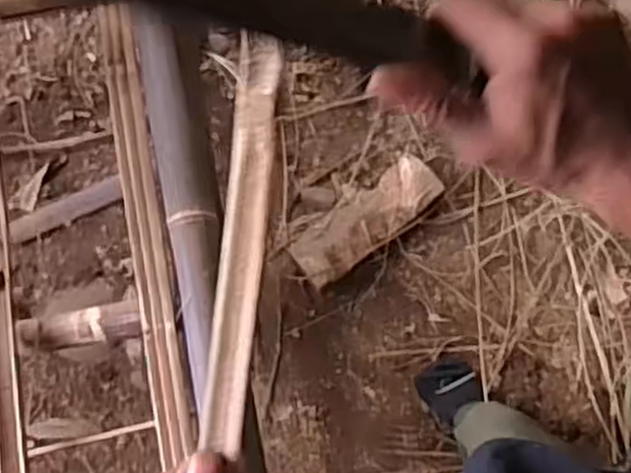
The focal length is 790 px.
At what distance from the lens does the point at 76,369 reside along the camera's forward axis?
141.7 cm

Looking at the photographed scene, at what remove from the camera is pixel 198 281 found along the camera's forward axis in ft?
3.66

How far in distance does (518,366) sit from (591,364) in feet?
0.41

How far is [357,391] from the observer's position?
138.5 cm

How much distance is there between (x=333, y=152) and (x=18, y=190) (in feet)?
1.89

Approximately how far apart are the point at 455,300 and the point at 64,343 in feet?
2.15

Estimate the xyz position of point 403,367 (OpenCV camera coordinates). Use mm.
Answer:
(158, 230, 1386)

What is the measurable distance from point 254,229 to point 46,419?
1186mm

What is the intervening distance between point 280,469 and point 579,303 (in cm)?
59.1

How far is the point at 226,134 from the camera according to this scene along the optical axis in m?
1.51

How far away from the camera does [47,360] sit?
1417mm

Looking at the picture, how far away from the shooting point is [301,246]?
1409 mm

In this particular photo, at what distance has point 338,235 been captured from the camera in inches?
54.98

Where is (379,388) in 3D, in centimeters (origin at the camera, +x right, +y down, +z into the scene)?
(11.5, 26.4, 138.3)

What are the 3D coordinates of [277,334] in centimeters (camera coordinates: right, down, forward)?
(-6.1, 17.0, 139.6)

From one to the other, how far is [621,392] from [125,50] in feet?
3.20

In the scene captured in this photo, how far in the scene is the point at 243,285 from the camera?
1.140ft

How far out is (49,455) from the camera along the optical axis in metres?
1.38
